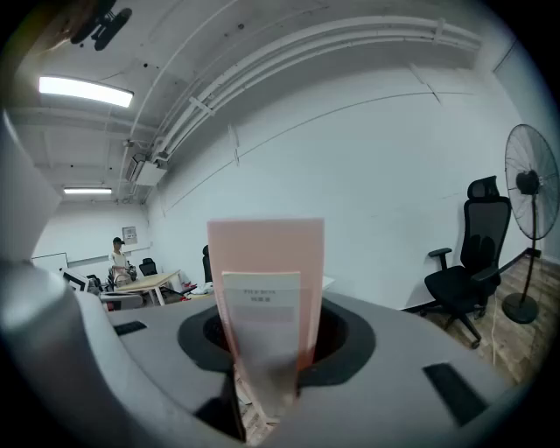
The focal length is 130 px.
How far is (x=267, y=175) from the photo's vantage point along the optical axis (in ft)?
4.643

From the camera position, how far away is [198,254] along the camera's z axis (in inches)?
84.00

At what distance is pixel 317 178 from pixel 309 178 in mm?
77

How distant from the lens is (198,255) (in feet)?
7.029

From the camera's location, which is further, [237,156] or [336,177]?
[237,156]

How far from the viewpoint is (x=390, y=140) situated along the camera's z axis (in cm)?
86.3

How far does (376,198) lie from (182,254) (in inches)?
133.04

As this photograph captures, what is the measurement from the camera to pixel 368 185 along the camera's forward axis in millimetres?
1006

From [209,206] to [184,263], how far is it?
1.622 metres

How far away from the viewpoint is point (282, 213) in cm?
137.5

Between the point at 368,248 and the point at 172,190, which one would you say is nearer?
the point at 368,248

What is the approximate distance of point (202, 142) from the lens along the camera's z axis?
1.878 m

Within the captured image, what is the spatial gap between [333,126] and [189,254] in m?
3.040

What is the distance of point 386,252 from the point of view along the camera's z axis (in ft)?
3.214

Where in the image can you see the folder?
(268, 263)

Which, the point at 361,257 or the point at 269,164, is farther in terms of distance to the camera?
the point at 269,164

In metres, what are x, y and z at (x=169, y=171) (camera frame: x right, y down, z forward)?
(-2.607, -1.193, 2.493)

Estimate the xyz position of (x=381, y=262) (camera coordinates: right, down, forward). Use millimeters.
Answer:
(926, 371, 1004)
